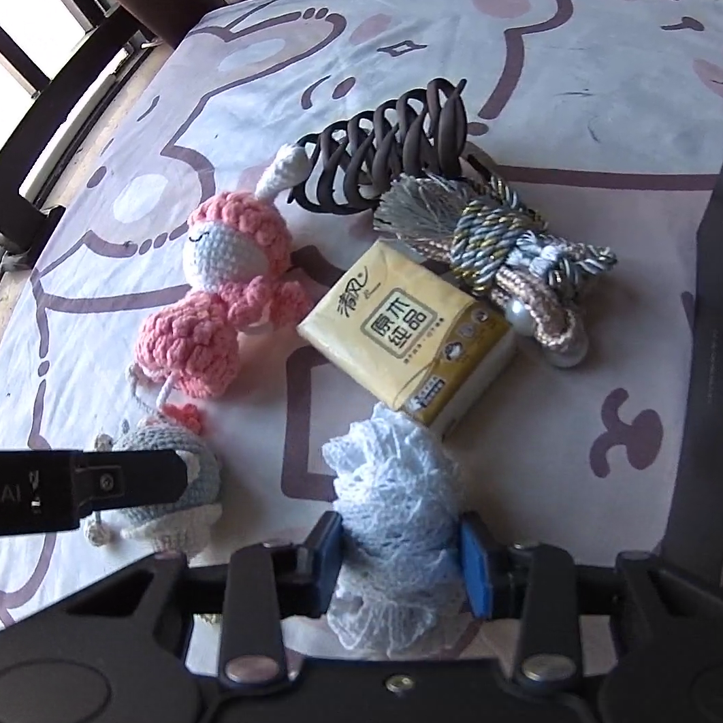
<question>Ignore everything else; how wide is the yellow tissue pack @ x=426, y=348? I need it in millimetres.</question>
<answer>Approximately 52 mm.</answer>
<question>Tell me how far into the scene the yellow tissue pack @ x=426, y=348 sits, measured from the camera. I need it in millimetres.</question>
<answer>It's 188 mm away.</answer>
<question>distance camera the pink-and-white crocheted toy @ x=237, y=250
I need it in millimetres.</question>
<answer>211 mm.</answer>
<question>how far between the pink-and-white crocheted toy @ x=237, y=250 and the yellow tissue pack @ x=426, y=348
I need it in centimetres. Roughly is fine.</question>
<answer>Estimated: 10 cm.</answer>
